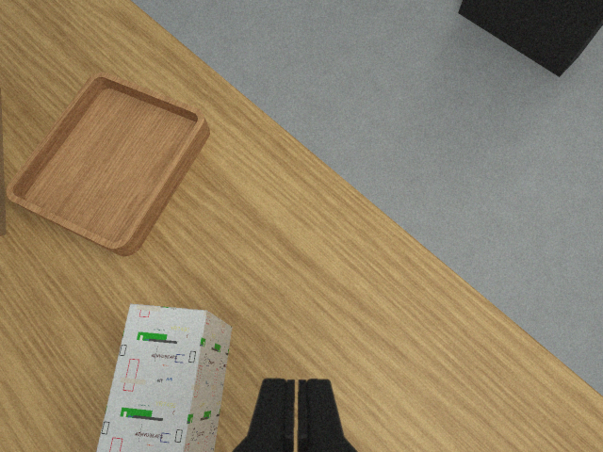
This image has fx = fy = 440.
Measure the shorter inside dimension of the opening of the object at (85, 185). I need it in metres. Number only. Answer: 0.144
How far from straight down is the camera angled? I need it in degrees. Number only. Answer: 21
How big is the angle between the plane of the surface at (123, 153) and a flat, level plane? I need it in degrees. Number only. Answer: 0
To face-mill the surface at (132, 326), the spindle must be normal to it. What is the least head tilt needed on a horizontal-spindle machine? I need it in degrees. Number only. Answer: 90
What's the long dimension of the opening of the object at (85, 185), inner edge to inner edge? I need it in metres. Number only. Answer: 0.168
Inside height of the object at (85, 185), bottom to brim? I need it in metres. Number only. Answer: 0.021
